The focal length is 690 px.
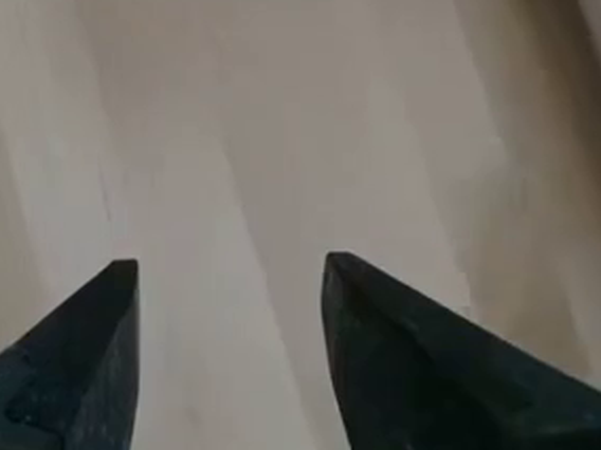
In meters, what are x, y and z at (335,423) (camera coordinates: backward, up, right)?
(-0.315, -0.087, 0.013)

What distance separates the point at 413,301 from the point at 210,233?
0.718 feet

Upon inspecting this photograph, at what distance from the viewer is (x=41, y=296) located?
278 millimetres

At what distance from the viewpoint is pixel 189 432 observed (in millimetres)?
293

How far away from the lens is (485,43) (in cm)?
36.9

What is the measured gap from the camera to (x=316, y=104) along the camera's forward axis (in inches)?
13.11

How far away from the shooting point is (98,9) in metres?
0.303

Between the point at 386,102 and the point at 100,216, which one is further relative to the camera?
the point at 386,102

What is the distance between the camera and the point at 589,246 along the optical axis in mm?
371

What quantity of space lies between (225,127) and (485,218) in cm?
13.4

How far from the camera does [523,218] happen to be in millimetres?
361

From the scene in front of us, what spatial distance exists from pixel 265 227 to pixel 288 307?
0.037 meters

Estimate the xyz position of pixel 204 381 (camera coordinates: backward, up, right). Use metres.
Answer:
(-0.298, -0.067, -0.042)

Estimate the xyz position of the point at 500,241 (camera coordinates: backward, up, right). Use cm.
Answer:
(-35.5, -0.7, 9.3)

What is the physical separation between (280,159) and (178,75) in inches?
2.42

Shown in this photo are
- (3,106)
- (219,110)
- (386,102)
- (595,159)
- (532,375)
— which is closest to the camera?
(532,375)

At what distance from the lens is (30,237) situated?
0.280m

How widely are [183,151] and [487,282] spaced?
157 mm

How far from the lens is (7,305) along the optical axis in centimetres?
27.3

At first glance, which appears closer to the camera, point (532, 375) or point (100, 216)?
point (532, 375)

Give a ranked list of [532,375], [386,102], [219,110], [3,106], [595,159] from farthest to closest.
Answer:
[595,159]
[386,102]
[219,110]
[3,106]
[532,375]

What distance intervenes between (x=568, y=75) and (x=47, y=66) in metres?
0.265
